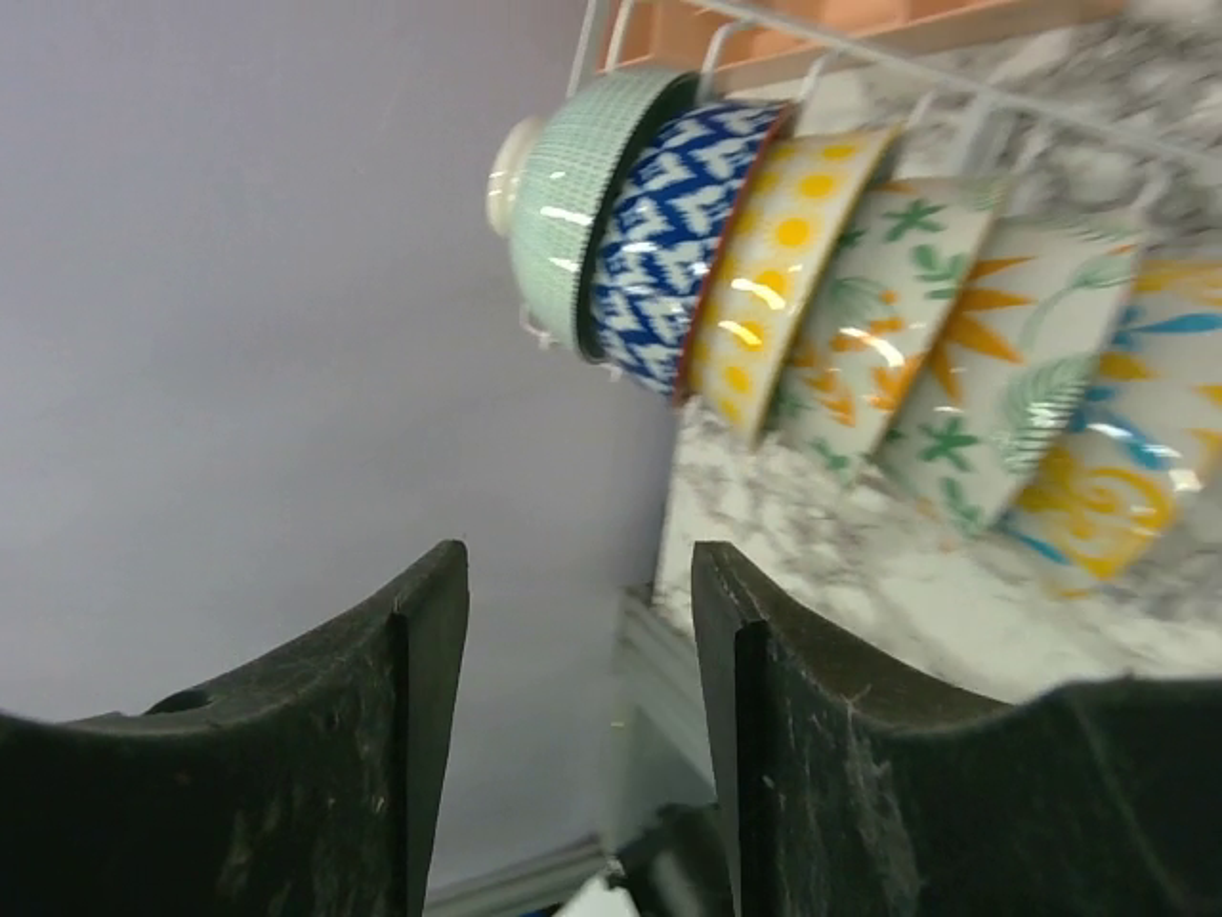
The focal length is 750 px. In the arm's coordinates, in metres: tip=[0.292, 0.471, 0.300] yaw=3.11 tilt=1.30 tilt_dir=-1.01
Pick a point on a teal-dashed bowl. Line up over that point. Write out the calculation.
Teal-dashed bowl: pixel (583, 153)
Where the gripper would land: (1042, 532)
Offset right in the picture ≈ -0.079 m
Offset up in the picture ≈ 0.122 m
Picture right, in the arm's axes = (cos(yaw), sin(yaw)) = (cos(3.11), sin(3.11)) = (-1.000, 0.032)
Picture up, in the arm's axes = (-sin(yaw), cos(yaw)) = (-0.032, -1.000)
Move = offset right * picture right + offset up * picture up = -0.079 * (-1.000, 0.032) + 0.122 * (-0.032, -1.000) = (0.075, -0.125) m
New position = tip + move = (0.292, 0.471) + (0.075, -0.125) = (0.367, 0.346) m
Distance to move = sqrt(0.075^2 + (-0.125)^2) = 0.146 m
Lined up already (within 0.02 m)? 0.146 >= 0.02, so no
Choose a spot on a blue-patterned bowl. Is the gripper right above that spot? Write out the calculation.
Blue-patterned bowl: pixel (673, 209)
Where the gripper would land: (1042, 532)
Offset right in the picture ≈ -0.053 m
Offset up in the picture ≈ 0.097 m
Picture right, in the arm's axes = (cos(yaw), sin(yaw)) = (cos(3.11), sin(3.11)) = (-1.000, 0.032)
Picture up, in the arm's axes = (-sin(yaw), cos(yaw)) = (-0.032, -1.000)
Move = offset right * picture right + offset up * picture up = -0.053 * (-1.000, 0.032) + 0.097 * (-0.032, -1.000) = (0.050, -0.099) m
New position = tip + move = (0.292, 0.471) + (0.050, -0.099) = (0.342, 0.372) m
Distance to move = sqrt(0.050^2 + (-0.099)^2) = 0.111 m
Lined up (within 0.02 m)? 0.111 >= 0.02, so no
